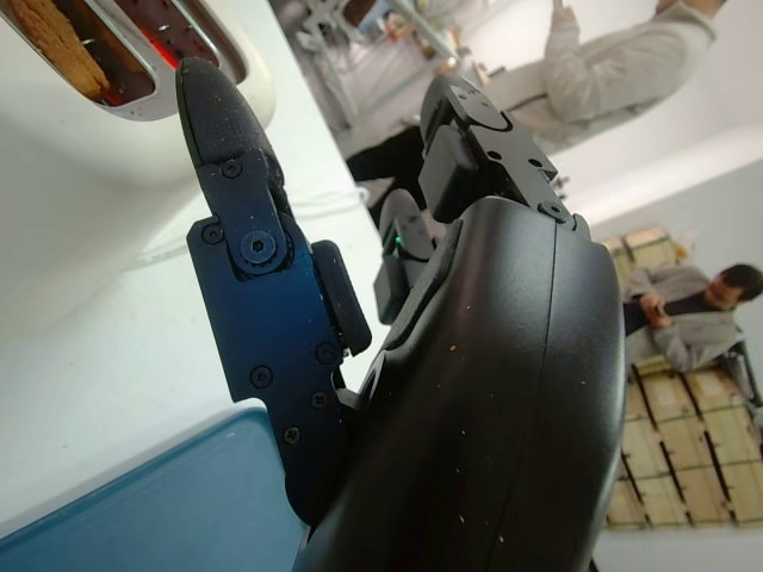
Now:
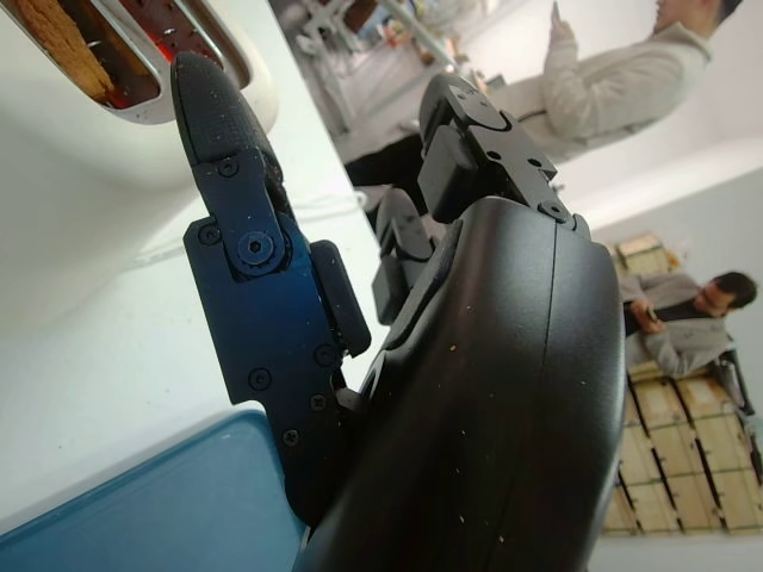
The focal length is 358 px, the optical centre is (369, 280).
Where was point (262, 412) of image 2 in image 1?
[265, 410]
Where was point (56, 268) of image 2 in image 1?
[56, 269]
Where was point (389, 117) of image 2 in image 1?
[390, 112]
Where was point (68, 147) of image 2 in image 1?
[62, 145]
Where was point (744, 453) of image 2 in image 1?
[753, 445]
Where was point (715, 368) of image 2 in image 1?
[724, 361]
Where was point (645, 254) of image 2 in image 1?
[652, 246]
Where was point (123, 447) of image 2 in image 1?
[128, 446]
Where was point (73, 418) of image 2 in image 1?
[78, 418]
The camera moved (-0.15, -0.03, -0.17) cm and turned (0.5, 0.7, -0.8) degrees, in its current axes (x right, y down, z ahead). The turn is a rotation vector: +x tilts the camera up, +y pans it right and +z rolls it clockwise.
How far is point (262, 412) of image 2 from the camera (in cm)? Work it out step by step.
Same point in image 1: (265, 410)
Lens distortion: small
With the camera's turn undone = (265, 410) rotated by (-0.5, -0.7, 0.8) degrees = (258, 413)
Disparity in x = 258 − 262 = -4 px, too small to triangulate
Depth by eye ≈ 29.5 cm
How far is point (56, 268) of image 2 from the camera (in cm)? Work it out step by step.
Same point in image 1: (56, 269)
Lens distortion: small
With the camera's turn undone = (56, 269) rotated by (-0.5, -0.7, 0.8) degrees = (48, 268)
Disparity in x = 48 − 56 = -8 px, too small to triangulate
Depth by eye ≈ 14.8 cm
